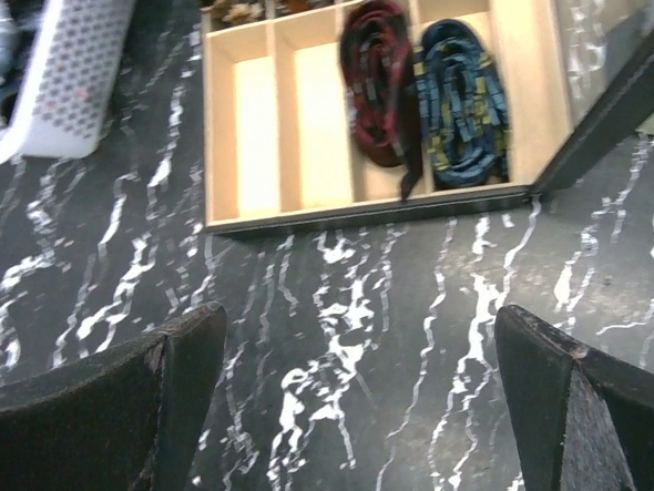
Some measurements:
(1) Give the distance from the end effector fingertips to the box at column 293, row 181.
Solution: 26.5 centimeters
